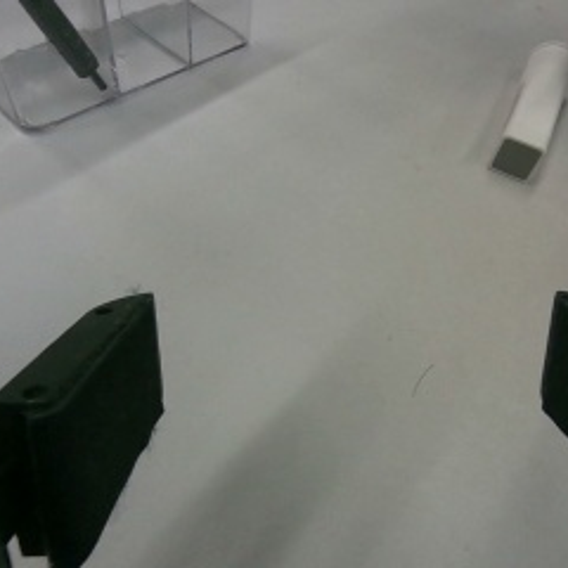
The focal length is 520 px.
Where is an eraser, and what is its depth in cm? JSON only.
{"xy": [536, 107], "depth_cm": 23.7}
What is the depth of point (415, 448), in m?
0.15
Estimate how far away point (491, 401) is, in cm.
16.7
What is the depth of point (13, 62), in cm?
18.7
